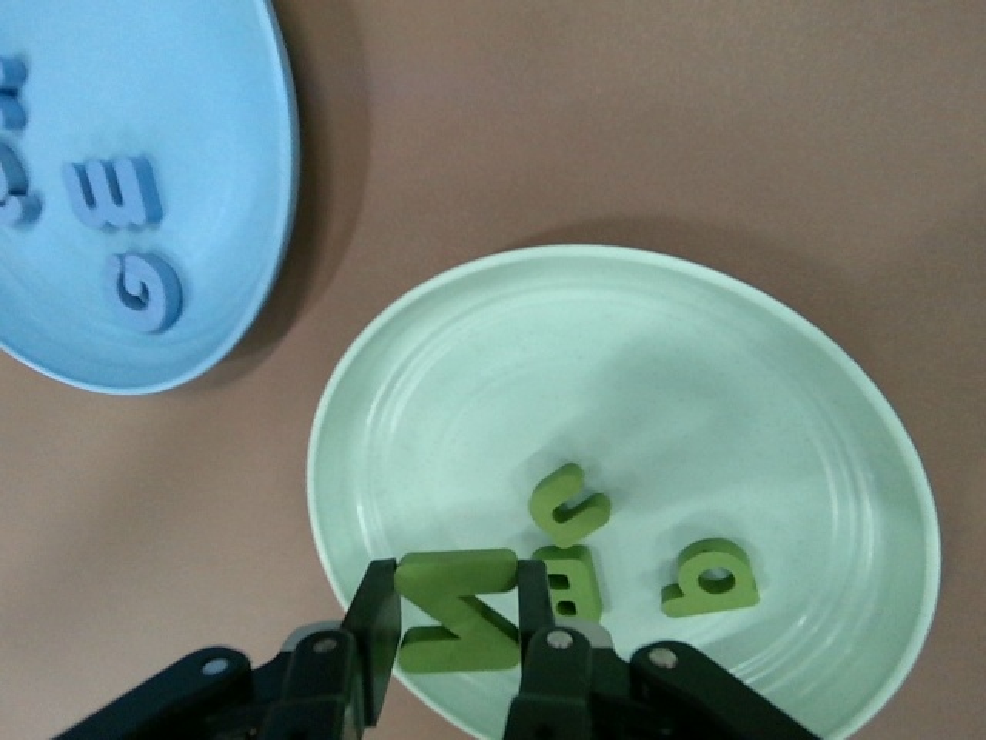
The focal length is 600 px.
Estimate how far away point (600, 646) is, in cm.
12.4
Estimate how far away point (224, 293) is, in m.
0.218
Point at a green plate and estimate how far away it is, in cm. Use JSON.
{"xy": [621, 481], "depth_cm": 20.3}
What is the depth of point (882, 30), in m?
0.147
